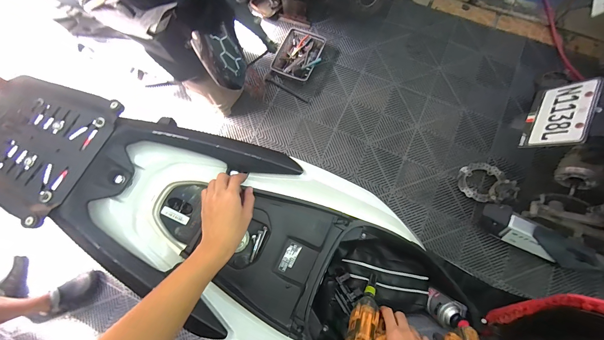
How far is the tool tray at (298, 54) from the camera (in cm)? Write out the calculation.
Edge pixels: (308, 31), (289, 78)
Actual size ≈ 29.1 cm
Size in the image = √((308 - 289)² + (78 - 31)²) = 51 px
Focal length ≈ 270 px
Depth = focal length × actual size / size in the image = 270 × 29.1 / 51 = 154.1 cm
